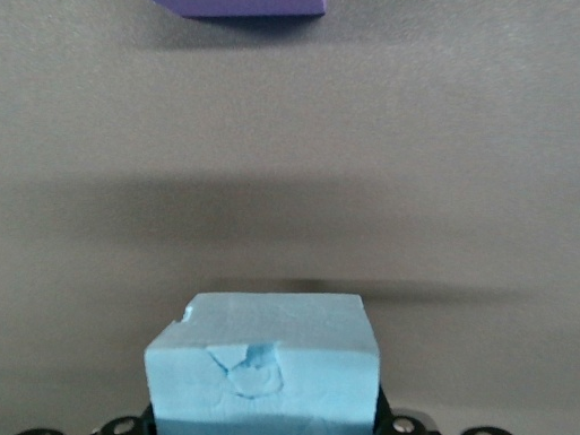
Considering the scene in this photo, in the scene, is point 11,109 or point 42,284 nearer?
point 11,109

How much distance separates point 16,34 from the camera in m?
0.198

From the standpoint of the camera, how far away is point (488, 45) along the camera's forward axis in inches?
6.96

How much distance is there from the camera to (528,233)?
192mm

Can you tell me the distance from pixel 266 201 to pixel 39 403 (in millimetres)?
180

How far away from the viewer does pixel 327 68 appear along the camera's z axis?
0.609ft

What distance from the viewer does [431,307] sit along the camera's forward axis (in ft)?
0.673

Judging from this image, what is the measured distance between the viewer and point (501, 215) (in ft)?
0.628

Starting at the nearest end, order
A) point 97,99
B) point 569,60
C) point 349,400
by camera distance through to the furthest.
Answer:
point 349,400, point 569,60, point 97,99

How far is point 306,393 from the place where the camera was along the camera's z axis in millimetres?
108

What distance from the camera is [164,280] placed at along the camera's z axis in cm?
21.7

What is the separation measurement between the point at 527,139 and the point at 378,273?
86mm

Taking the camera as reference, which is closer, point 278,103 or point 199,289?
point 278,103

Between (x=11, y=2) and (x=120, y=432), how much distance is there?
18.8 centimetres

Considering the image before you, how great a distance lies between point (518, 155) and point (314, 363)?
13.5 cm

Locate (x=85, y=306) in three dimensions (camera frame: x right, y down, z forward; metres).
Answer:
(-0.107, 0.047, 0.226)

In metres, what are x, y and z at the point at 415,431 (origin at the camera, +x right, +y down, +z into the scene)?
(0.032, 0.055, 0.108)

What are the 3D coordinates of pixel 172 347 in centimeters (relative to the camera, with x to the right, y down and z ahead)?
(-3.0, 3.3, 10.9)

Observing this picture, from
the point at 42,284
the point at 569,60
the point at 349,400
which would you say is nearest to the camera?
the point at 349,400

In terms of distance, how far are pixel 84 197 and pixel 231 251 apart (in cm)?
7.6

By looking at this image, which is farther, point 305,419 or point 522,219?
point 522,219

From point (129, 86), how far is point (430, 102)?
0.131 m

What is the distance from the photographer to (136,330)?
22.6 cm
